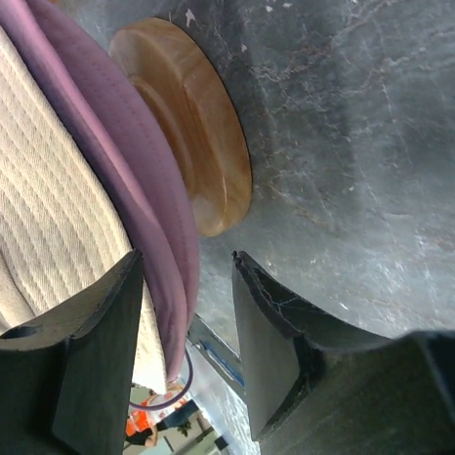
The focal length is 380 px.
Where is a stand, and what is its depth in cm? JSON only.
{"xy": [196, 133], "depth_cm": 21.9}
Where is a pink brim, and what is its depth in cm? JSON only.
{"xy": [128, 182], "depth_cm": 15.7}
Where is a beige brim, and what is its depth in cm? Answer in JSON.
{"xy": [16, 172], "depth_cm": 15.7}
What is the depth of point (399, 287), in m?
0.166
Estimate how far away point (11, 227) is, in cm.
16.2
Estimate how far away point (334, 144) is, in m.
0.159
